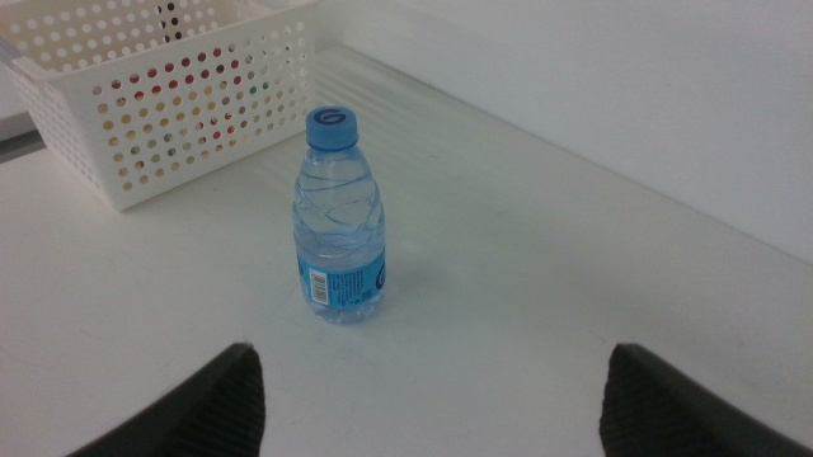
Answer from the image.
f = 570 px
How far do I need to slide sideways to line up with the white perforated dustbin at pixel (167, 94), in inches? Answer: 8.3 in left
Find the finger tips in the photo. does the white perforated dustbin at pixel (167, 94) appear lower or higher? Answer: Higher
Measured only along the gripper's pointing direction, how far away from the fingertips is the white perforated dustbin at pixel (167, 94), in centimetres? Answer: Approx. 39.6 cm
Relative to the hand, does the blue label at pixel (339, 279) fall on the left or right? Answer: Left
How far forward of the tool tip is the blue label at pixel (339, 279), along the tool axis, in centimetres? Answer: Approx. 26.0 cm
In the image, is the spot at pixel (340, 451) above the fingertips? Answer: No
